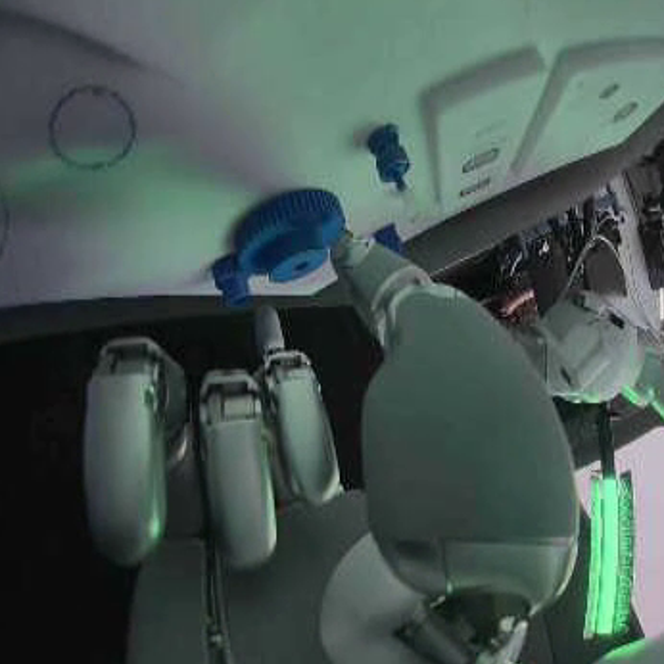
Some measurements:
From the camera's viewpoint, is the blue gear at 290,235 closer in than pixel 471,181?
Yes.
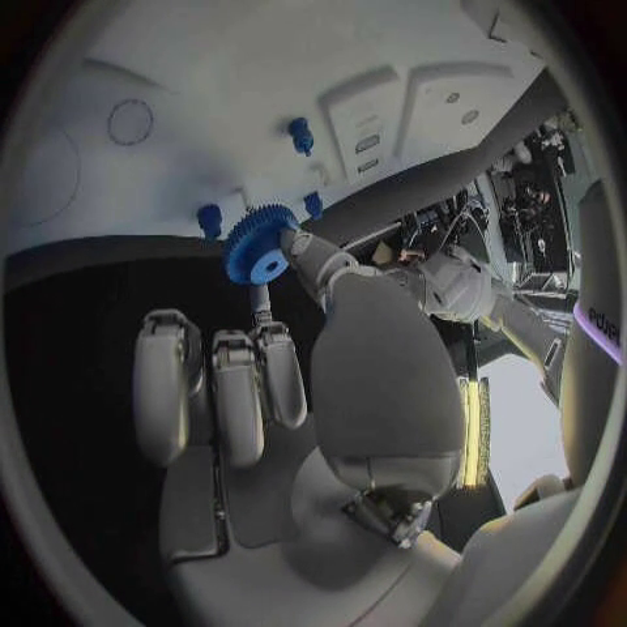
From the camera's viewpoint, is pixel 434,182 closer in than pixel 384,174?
No.
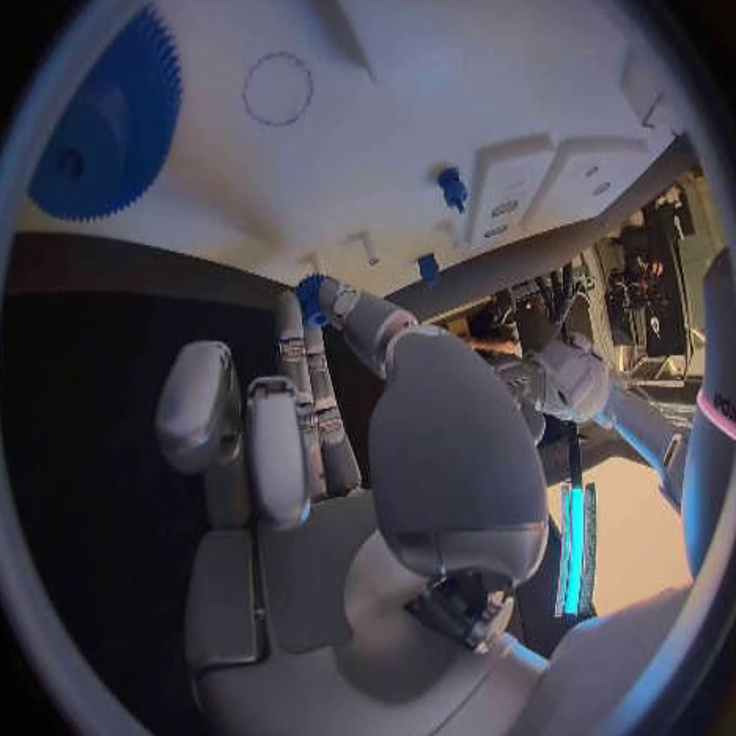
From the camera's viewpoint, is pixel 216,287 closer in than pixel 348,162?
No.
